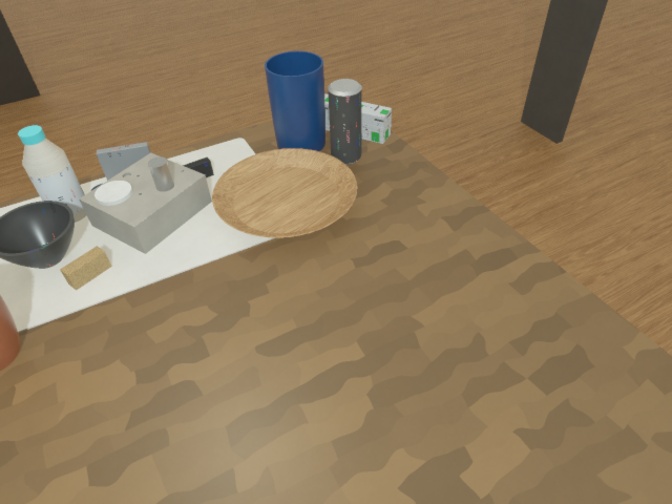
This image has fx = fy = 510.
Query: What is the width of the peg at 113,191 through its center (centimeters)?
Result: 5.2
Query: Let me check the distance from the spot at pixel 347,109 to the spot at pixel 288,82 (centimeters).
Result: 10.1
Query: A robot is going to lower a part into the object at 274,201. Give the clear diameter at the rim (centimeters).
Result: 22.0
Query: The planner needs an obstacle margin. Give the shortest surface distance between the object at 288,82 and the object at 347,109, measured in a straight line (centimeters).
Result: 2.0
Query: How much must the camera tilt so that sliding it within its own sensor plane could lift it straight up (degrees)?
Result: 44
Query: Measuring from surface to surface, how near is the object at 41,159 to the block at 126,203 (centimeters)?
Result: 2.6
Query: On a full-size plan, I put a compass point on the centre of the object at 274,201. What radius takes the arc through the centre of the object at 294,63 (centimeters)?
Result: 16.7
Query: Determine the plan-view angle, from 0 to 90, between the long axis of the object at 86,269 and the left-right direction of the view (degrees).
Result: 52
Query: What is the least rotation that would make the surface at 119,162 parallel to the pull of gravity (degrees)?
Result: 0
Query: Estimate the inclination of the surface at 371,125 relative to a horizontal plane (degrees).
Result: 90
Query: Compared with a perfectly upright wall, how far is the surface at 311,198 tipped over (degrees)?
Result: 90
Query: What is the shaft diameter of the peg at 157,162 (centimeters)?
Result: 2.6
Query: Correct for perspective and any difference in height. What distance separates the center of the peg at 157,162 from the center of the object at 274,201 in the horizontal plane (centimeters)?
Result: 17.6
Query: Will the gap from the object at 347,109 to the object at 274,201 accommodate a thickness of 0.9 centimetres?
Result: Yes.
